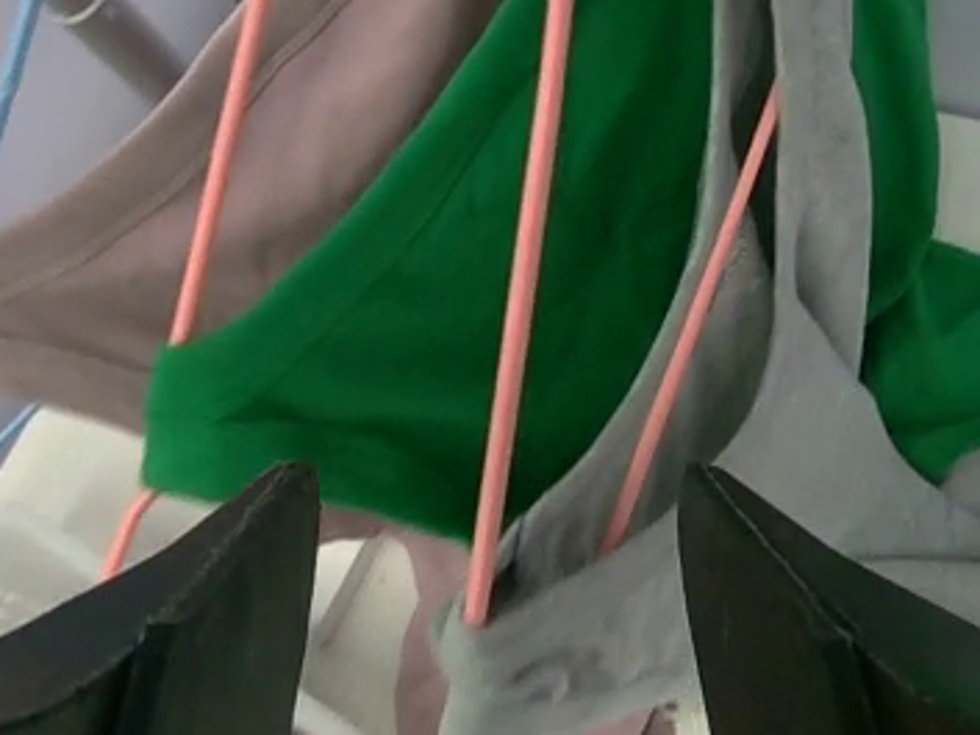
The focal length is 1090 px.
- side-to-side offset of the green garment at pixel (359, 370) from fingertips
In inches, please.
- 1.5in to the left.
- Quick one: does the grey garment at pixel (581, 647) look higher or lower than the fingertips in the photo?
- Lower.
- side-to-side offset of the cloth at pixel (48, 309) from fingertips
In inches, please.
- 5.3in to the left.
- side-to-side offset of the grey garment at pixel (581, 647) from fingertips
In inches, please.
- 0.7in to the right.
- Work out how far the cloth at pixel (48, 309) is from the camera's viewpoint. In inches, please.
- About 12.8in.
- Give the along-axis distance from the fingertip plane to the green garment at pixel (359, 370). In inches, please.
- About 4.1in.
